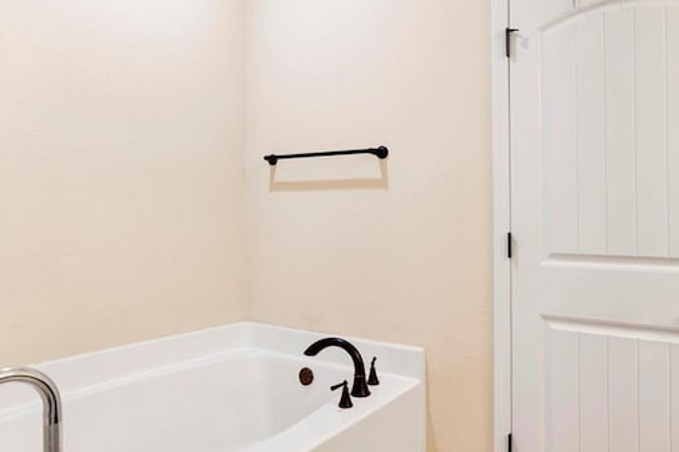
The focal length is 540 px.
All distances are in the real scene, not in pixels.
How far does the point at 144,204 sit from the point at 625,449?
200cm

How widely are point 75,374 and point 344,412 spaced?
1004 mm

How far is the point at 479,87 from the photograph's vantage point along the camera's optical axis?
2.12m

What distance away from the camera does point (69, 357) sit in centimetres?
197

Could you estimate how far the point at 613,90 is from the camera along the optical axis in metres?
1.85

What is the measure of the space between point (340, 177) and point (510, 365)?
3.48 ft

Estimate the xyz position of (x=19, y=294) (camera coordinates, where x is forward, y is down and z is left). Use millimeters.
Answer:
(1829, 236, 1104)

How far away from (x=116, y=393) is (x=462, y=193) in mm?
1538

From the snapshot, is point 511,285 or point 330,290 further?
point 330,290

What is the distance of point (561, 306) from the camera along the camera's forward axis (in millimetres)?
1945

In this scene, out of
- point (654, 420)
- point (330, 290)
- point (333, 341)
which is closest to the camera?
point (654, 420)

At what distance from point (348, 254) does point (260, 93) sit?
946 millimetres

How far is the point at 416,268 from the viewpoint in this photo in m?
2.26

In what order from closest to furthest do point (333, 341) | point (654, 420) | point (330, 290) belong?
point (654, 420)
point (333, 341)
point (330, 290)

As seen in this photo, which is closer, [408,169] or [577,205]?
[577,205]

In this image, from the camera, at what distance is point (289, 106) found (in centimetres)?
262

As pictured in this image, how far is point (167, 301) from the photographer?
2.35 meters

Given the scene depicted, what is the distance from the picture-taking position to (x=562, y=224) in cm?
194

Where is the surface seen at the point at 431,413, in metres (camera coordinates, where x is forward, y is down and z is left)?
(2.22, 0.77, -0.37)

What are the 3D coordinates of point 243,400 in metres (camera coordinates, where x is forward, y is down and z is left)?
(2.45, 0.80, 0.44)

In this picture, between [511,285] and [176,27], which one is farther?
[176,27]

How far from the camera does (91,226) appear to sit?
2.06 m

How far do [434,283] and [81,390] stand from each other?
141cm
